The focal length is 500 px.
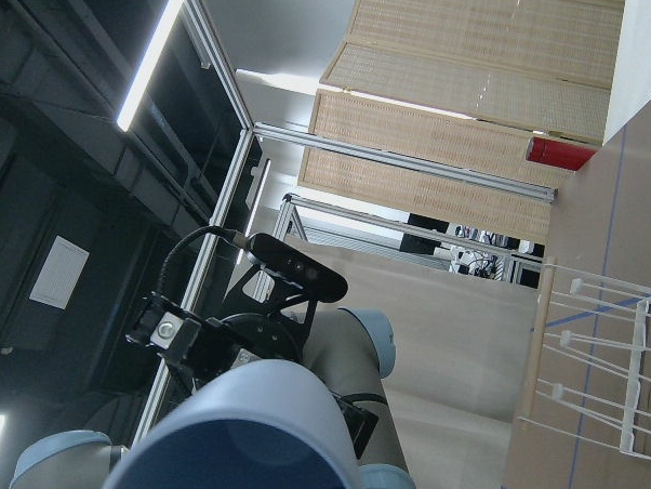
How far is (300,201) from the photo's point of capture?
2.08m

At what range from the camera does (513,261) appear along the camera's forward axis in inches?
78.20

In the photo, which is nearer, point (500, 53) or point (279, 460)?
point (279, 460)

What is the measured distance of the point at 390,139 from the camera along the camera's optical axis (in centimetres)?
192.1

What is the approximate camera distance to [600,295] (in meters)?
0.96

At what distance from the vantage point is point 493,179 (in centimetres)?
140.7

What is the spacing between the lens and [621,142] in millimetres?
1043

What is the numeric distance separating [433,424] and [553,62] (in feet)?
4.93

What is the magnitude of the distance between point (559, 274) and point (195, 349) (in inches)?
43.88

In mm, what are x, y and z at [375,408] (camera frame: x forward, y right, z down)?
(485, 49, 159)

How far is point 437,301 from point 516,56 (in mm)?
1059

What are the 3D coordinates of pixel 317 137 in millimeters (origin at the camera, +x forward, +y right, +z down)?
(1502, -25, -321)

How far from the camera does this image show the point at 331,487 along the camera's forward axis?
7.87 inches

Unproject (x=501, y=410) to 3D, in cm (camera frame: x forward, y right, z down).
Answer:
(179.4, 62.9, 59.5)

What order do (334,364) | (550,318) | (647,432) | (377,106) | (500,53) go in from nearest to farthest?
1. (334,364)
2. (647,432)
3. (550,318)
4. (377,106)
5. (500,53)

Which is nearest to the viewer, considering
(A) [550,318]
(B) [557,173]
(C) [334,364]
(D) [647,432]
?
(C) [334,364]

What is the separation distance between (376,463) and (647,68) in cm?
128.9

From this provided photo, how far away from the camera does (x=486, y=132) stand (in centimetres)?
187.1

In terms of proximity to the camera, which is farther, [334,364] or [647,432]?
[647,432]

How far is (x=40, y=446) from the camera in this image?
65.3 centimetres

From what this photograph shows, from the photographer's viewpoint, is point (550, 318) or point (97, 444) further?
point (550, 318)

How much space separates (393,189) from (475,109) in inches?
17.31

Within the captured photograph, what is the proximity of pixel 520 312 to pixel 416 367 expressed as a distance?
17.37 inches
